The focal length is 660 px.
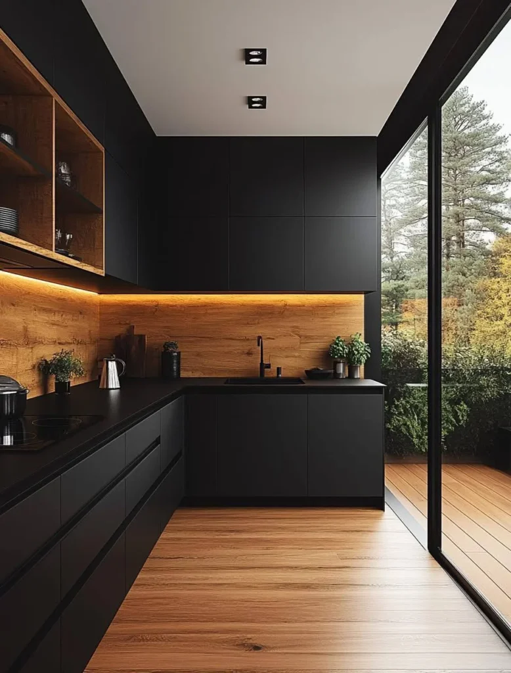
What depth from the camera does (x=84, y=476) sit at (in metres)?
2.14

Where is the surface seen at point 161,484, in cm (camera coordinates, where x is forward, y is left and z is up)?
(360, 52, -81)

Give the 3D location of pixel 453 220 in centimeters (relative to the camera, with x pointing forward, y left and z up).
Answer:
(319, -96, 56)

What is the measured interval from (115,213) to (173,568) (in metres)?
1.91

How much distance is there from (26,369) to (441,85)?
260cm

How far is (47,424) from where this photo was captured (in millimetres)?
2609

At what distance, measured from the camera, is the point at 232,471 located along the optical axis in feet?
14.7

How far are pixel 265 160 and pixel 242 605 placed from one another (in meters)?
3.13

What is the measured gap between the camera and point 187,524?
4.18m

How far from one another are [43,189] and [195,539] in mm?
2217

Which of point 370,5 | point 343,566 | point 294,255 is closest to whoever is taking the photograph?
point 370,5

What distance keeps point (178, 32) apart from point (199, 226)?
1.81m

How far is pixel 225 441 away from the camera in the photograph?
447 centimetres

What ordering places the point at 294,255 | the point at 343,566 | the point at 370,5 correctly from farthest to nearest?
the point at 294,255
the point at 343,566
the point at 370,5

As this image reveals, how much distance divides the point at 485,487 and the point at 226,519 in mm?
2085

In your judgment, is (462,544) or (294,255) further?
(294,255)

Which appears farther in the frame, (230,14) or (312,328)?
(312,328)

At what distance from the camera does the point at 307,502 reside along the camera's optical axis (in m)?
4.57

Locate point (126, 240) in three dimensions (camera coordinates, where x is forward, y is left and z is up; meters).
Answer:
(3.88, 0.76, 0.57)

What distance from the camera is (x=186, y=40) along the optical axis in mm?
3211

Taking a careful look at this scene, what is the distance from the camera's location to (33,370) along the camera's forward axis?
3551mm

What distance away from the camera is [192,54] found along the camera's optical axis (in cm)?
339

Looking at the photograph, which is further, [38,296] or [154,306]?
[154,306]
